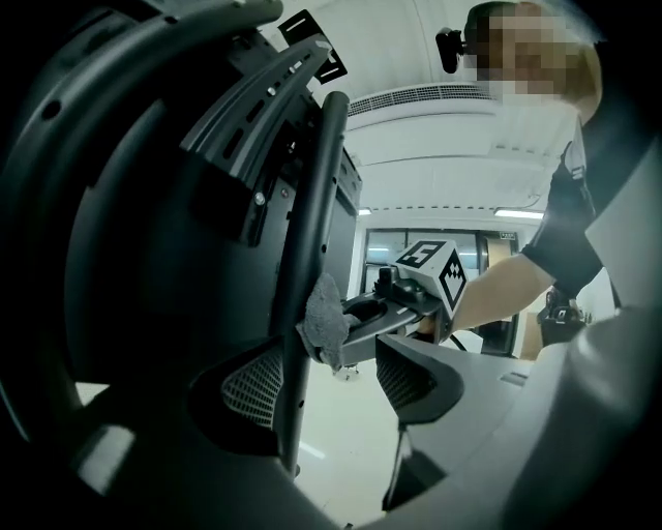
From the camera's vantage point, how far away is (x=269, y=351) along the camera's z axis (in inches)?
2.77

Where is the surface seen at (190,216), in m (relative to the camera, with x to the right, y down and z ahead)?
(-0.151, -0.049, 0.133)

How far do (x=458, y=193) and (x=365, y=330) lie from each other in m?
3.263

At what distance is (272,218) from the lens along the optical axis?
0.767 ft

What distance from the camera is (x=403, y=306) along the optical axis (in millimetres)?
152

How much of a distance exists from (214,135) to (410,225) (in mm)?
3894

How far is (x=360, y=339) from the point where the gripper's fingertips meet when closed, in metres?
0.030

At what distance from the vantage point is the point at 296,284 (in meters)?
0.154

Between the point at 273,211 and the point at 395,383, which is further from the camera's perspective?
the point at 273,211

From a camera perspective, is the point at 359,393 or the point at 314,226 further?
the point at 359,393

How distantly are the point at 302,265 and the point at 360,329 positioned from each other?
85 millimetres

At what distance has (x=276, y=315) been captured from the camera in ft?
0.498

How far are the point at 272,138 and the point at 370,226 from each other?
4001 millimetres

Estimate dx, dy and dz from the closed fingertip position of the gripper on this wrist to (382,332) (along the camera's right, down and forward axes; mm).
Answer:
(38, 10, 19)

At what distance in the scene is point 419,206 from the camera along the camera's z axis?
293.6 cm

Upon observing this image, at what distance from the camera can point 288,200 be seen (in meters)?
0.259

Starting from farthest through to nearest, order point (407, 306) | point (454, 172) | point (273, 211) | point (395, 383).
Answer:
1. point (454, 172)
2. point (273, 211)
3. point (407, 306)
4. point (395, 383)

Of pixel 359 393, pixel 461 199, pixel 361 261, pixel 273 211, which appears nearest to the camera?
pixel 273 211

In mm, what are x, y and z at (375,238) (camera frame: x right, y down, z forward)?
(1148, -591, 3825)

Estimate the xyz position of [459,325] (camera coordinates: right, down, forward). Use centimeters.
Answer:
(18.6, 9.2, 17.8)

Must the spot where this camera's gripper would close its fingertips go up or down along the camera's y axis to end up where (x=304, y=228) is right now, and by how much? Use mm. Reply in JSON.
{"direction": "up", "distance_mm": 90}

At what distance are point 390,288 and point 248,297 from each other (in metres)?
0.190

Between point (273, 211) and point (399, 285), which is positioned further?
point (273, 211)

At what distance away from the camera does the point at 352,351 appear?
12.7 centimetres

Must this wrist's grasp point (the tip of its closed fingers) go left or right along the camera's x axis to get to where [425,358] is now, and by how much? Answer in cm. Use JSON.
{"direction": "right", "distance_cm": 3.1}

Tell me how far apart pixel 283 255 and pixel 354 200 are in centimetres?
28.7

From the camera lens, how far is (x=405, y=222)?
3.366 metres
